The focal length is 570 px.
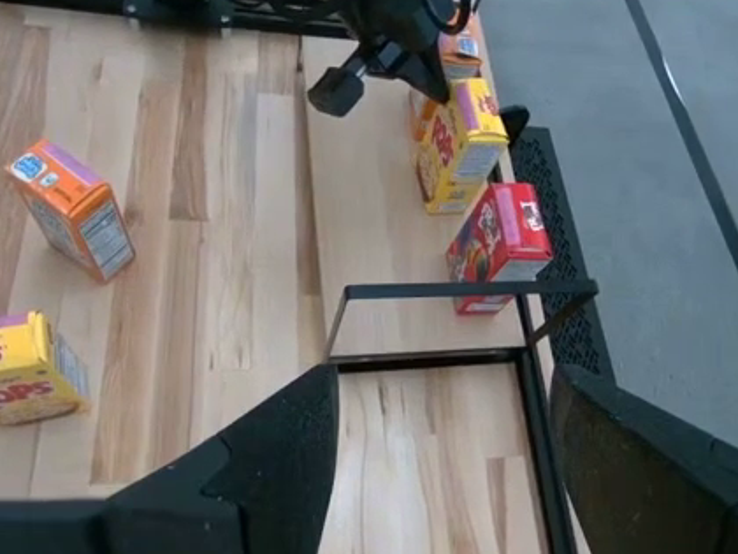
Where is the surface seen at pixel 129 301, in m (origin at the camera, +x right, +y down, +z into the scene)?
(-0.228, 0.024, 0.553)

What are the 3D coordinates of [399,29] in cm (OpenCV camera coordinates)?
(2.5, -19.5, 45.5)

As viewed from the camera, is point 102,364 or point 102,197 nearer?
point 102,197

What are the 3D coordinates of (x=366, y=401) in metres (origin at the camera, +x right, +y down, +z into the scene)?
(-0.002, 0.121, 0.549)

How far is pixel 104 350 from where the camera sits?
1.731 ft

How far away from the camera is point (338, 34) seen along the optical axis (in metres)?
0.754

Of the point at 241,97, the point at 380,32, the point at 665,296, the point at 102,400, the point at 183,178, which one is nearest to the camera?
the point at 380,32

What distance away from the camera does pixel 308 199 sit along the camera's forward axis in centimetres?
64.2

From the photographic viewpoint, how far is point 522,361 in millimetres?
582

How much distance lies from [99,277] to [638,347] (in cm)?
151.1

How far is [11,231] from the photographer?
56.5 centimetres

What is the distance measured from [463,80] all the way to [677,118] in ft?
6.397

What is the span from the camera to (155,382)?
52.2 cm

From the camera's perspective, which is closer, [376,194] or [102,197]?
[102,197]

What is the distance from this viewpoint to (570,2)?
231.5cm

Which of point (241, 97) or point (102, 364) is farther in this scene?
point (241, 97)

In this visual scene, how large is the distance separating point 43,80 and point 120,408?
393 millimetres

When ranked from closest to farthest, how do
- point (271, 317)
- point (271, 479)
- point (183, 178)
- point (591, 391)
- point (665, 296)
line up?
point (271, 479), point (591, 391), point (271, 317), point (183, 178), point (665, 296)

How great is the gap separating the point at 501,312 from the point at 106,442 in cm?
38.2

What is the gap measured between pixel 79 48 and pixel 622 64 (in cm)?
209.2

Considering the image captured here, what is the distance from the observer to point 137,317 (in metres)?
0.547

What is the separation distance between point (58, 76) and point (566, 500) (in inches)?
27.67

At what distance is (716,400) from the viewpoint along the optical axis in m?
1.583
